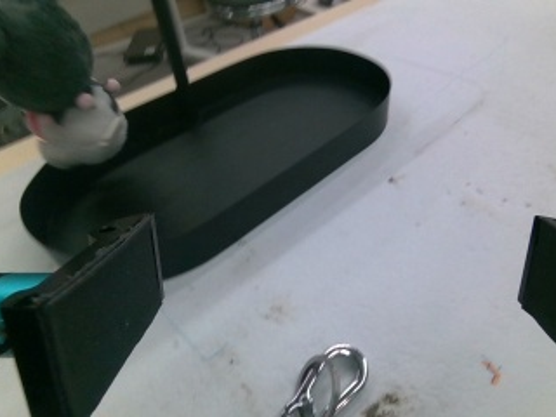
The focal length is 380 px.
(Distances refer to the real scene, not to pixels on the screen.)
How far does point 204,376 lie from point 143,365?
0.032 metres

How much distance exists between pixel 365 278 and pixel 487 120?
0.631 ft

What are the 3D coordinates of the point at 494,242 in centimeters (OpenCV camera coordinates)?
(12.9, 2.0, 21.7)

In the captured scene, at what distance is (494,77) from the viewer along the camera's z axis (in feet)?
1.151

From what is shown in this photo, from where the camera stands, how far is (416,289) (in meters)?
0.201

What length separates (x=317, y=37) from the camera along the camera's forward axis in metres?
0.462

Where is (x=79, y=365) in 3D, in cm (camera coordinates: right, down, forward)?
(-3.2, 2.5, 6.3)

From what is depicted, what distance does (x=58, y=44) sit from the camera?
220 mm

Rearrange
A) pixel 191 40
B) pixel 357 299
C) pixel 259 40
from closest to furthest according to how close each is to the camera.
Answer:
pixel 357 299 < pixel 259 40 < pixel 191 40

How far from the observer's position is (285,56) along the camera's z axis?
377 millimetres

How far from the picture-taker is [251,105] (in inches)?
14.12

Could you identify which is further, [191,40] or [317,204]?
[191,40]

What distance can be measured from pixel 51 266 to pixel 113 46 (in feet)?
7.976

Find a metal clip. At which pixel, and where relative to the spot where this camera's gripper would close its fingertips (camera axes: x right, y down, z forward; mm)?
(329, 381), offset (7, 73, 61)

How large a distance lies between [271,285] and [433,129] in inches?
7.53

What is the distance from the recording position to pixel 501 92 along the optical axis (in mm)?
330

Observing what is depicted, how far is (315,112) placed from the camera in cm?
33.7

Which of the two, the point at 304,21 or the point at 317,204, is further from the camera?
the point at 304,21
